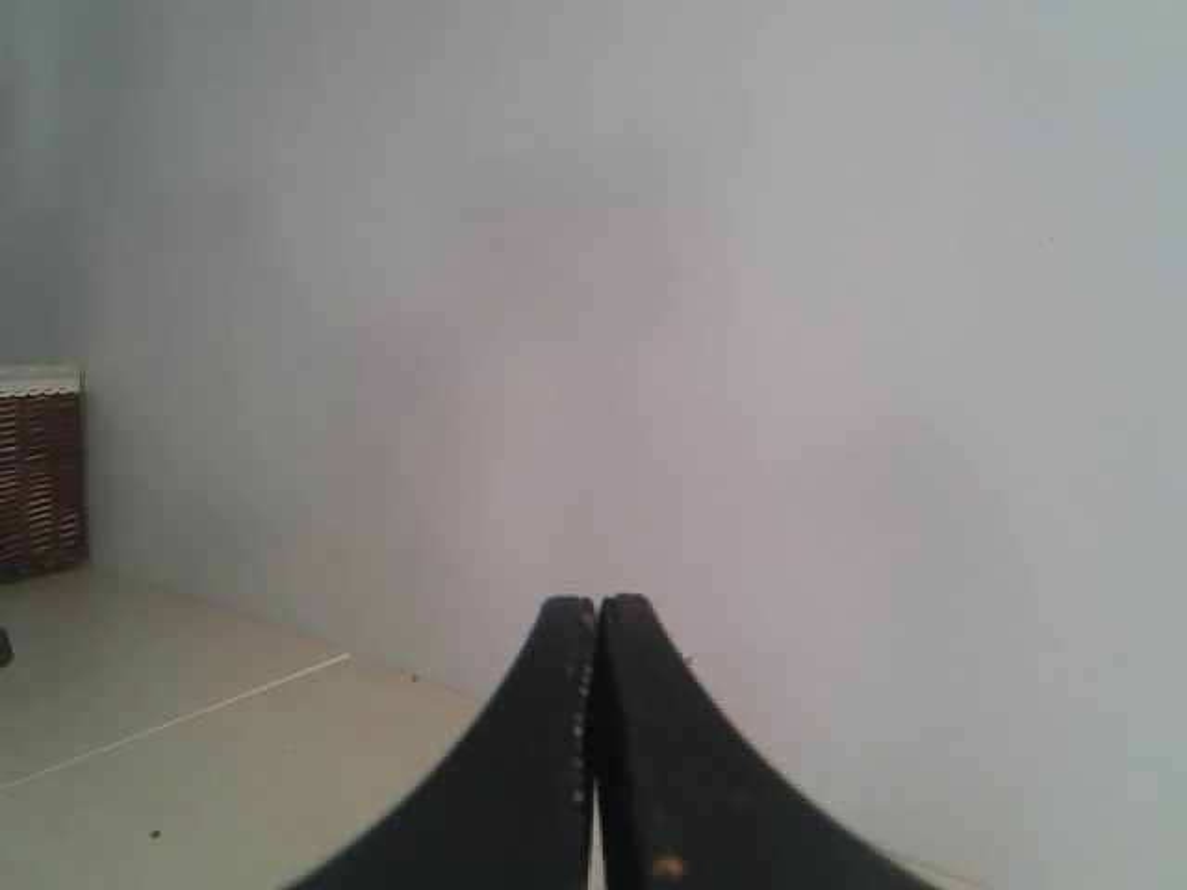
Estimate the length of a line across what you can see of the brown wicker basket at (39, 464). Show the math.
Actual size ≈ 31.9 cm
Edges: (44, 364), (44, 573)
Size in pixels = 573 - 364 = 209 px
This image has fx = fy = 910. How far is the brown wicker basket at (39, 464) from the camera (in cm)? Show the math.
Depth = focal length × actual size / size in pixels = 910 × 31.9 / 209 = 138.9 cm
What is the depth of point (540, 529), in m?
0.961
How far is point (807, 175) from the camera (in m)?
0.749
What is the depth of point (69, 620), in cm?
123.4
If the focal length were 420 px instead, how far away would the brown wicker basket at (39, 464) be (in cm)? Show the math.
Depth = focal length × actual size / size in pixels = 420 × 31.9 / 209 = 64.1 cm
